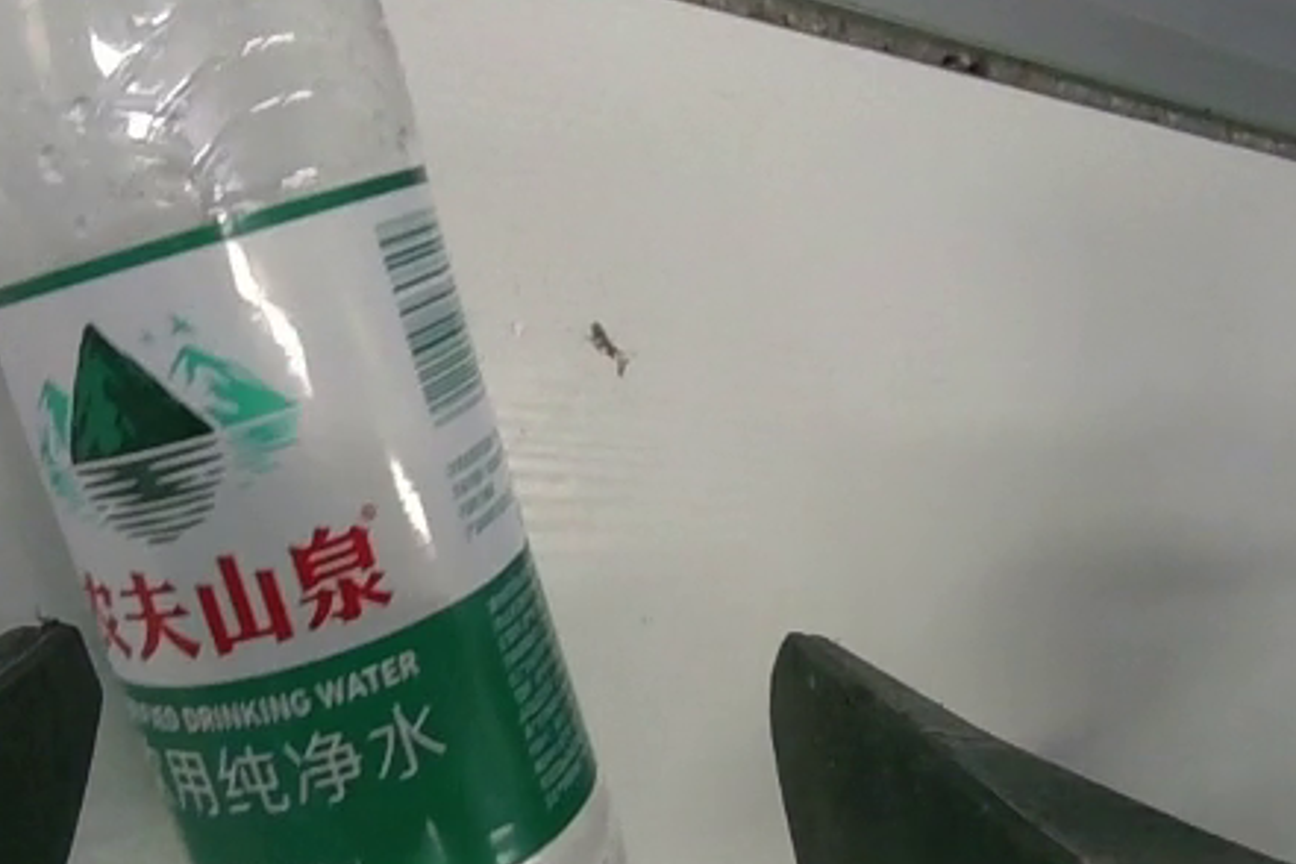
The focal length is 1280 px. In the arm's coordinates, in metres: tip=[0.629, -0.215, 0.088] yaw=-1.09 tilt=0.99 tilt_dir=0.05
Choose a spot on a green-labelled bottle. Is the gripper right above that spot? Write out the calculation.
Green-labelled bottle: pixel (277, 556)
Going straight down, the gripper lands at: (380, 641)
Gap right in the image ≈ -0.012 m
Gap up in the image ≈ 0.011 m
Image right, in the arm's axes = (cos(yaw), sin(yaw)) = (cos(-1.09), sin(-1.09)) = (0.462, -0.887)
Image up, in the arm's axes = (-sin(yaw), cos(yaw)) = (0.887, 0.462)
Move = gap right · image right + gap up · image up = -0.012 · (0.462, -0.887) + 0.011 · (0.887, 0.462) = (0.004, 0.016) m
Goal = tip + move = (0.629, -0.215) + (0.004, 0.016) = (0.633, -0.199) m
Distance to move = √(0.004² + 0.016²) = 0.016 m
Lined up (within 0.02 m)? 0.016 < 0.02, so yes
